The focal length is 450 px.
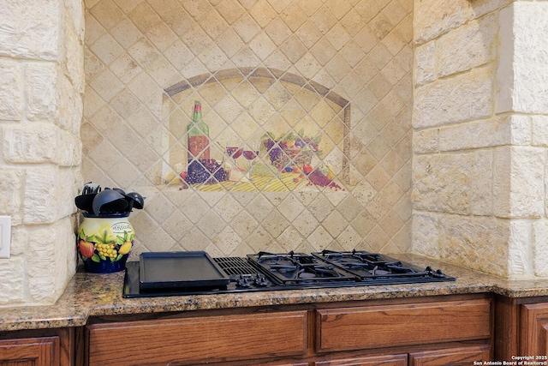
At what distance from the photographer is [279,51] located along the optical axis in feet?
7.26

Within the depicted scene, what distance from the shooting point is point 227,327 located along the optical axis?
144 centimetres

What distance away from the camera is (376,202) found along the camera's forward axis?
2.35m

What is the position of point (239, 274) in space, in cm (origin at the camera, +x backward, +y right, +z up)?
(-174, -13, -36)

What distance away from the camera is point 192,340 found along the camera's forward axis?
141 centimetres

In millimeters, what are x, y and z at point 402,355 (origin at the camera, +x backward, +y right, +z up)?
(-1611, 462, -621)

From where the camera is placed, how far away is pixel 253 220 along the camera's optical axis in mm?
2188

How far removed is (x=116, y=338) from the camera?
4.42 ft

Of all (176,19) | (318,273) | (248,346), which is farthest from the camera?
(176,19)

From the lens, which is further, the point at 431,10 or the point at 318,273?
the point at 431,10

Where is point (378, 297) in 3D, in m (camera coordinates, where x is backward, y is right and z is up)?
(-1.57, 0.37, -0.40)

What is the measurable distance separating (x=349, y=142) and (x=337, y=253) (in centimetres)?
58

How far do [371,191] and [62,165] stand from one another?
1491 millimetres

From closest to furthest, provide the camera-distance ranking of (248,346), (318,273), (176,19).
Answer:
1. (248,346)
2. (318,273)
3. (176,19)

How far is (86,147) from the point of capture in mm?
1993

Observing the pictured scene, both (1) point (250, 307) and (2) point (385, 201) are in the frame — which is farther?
(2) point (385, 201)

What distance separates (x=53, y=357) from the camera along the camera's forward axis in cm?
126

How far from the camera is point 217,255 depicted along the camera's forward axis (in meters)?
2.14

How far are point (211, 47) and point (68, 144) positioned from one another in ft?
2.78

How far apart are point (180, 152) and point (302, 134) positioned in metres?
0.62

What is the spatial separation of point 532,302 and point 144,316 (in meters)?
1.38

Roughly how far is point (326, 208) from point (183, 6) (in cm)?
120

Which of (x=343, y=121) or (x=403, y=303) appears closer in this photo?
(x=403, y=303)
